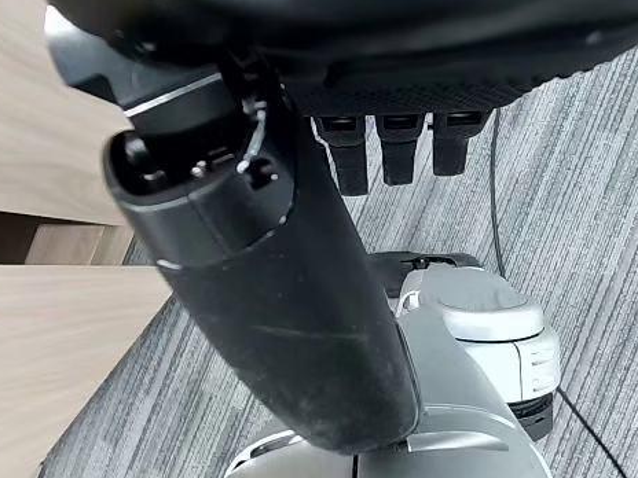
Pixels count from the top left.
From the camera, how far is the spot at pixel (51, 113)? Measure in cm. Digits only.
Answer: 46.6
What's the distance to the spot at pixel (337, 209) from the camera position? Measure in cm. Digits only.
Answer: 7.7
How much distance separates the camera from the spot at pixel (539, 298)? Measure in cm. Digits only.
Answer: 52.8
